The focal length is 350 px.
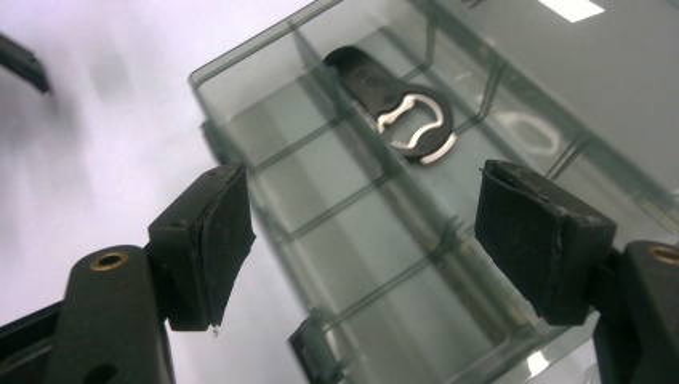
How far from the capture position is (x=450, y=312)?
0.158 metres

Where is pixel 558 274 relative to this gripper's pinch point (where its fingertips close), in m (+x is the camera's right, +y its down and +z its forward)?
(0.038, 0.011, -0.039)

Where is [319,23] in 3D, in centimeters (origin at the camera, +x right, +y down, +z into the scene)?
(-1.3, -11.6, 24.0)

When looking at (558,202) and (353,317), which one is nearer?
(558,202)

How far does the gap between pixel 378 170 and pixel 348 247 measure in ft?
0.150

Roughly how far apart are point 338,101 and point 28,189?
0.224m

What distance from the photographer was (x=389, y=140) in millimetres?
194

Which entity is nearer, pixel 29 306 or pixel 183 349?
pixel 183 349

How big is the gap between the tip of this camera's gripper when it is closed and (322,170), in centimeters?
9.0

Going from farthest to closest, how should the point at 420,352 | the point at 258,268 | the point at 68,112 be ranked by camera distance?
the point at 68,112
the point at 258,268
the point at 420,352

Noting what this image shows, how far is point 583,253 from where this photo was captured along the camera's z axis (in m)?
0.070

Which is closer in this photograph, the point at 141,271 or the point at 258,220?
the point at 141,271

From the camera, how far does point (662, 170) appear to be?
0.530 ft

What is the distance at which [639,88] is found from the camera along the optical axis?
180mm

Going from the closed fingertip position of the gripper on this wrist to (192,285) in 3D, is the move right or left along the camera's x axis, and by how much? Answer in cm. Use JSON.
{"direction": "left", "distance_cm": 3.9}

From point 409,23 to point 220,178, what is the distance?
192 millimetres

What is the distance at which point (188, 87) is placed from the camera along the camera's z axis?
24.7cm

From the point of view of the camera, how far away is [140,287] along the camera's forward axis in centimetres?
6.2

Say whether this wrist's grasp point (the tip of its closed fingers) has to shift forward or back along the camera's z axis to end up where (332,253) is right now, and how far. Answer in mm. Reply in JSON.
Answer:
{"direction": "forward", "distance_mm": 67}

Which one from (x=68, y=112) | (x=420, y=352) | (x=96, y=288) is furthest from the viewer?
(x=68, y=112)

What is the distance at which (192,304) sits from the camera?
73 mm

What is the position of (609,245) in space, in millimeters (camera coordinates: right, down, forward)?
(54, 11, 69)

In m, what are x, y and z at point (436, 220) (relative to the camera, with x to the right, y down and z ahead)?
(0.048, 0.014, 0.173)

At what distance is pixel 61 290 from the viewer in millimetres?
200

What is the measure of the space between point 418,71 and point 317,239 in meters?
0.119

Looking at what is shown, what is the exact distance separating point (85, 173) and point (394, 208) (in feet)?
0.682

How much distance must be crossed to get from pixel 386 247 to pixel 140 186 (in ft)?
0.522
